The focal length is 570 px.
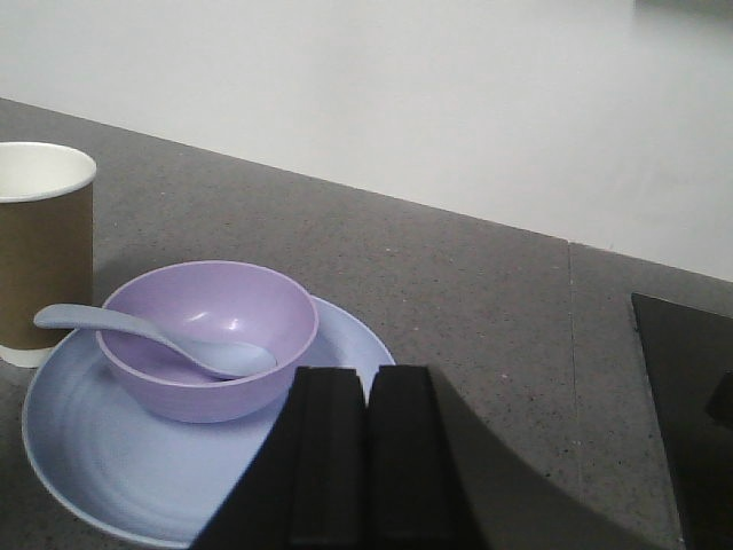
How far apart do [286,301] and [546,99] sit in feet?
1.293

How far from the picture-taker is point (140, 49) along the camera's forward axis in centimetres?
74.7

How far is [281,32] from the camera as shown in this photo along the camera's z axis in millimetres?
681

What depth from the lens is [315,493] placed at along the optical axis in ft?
0.250

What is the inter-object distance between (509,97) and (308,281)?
314 millimetres

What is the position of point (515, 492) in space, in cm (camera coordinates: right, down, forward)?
(1.9, 3.0, 7.2)

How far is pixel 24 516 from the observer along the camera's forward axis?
288 millimetres

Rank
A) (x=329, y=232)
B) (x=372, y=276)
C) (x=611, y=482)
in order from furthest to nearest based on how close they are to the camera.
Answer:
(x=329, y=232), (x=372, y=276), (x=611, y=482)

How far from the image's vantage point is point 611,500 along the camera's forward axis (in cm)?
35.4

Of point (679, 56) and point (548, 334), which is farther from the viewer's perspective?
point (679, 56)

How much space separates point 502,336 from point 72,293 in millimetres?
333

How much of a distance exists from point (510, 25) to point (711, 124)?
0.231m

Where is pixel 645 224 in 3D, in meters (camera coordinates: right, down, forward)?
(0.318, -0.038, 0.651)

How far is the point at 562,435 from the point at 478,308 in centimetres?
15.2

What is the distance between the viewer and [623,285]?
604mm

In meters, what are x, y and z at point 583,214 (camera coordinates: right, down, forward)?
(0.255, -0.049, 0.668)

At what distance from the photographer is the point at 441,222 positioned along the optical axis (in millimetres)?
681

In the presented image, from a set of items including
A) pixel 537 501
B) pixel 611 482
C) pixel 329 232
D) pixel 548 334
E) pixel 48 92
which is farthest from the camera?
pixel 48 92

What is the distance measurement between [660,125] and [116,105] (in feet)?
2.260

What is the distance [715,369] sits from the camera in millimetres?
484

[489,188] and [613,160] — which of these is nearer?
[613,160]

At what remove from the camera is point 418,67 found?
25.66 inches

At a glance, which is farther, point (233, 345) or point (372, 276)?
point (372, 276)
